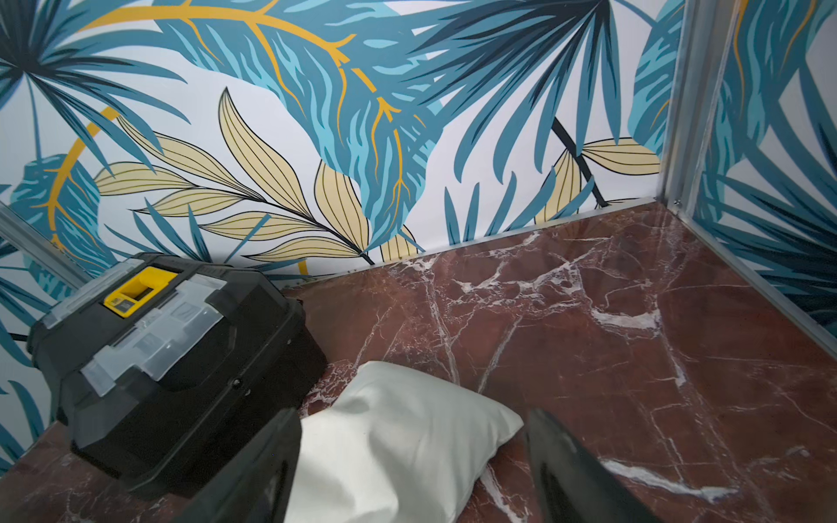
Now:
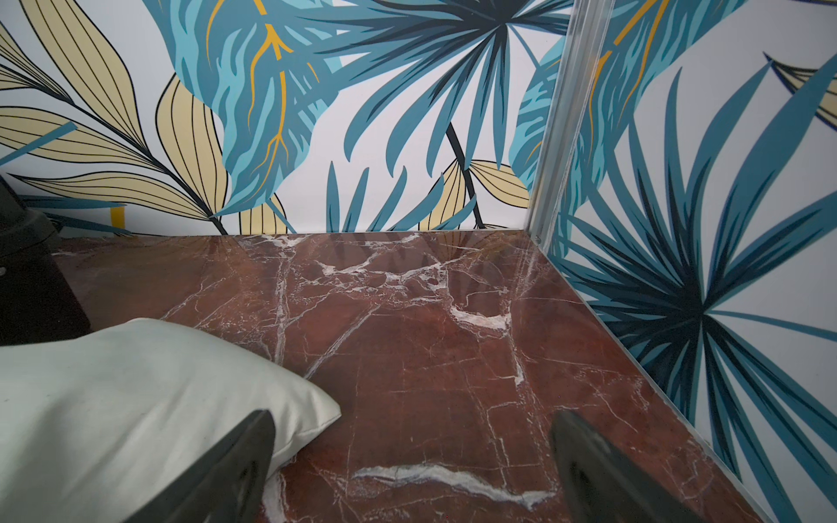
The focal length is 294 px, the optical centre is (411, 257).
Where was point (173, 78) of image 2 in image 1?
[320, 163]
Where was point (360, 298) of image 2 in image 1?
[502, 311]
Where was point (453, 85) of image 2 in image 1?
[553, 81]
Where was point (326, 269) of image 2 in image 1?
[464, 287]
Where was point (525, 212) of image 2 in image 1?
[656, 177]
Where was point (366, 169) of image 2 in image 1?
[477, 184]
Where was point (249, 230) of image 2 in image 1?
[389, 257]
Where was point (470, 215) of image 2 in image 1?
[589, 196]
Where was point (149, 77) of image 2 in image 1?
[305, 168]
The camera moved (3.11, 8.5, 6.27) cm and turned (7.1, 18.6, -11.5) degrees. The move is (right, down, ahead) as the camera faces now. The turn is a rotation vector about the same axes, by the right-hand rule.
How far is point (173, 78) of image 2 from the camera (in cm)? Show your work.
Same point in image 1: (320, 163)
Lens distortion: small, but non-square pixels can throw off triangulation
Depth by eye ≈ 38.6 cm
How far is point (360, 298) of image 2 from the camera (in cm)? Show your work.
Same point in image 1: (502, 311)
Lens distortion: small
Without the rotation = (502, 311) rotated by (-7.1, -18.6, 11.5) degrees = (390, 354)
Shift in y = 354 − 298 = 56 px
Pixels from centre = 354 − 257 = 97 px
Depth = (focal length × move down − pixels from centre × move ahead) / shift = (294 × 8.5 − 97 × 6.27) / 56 = (2499 − 608.19) / 56 = 1890.81 / 56 = 33.8 cm
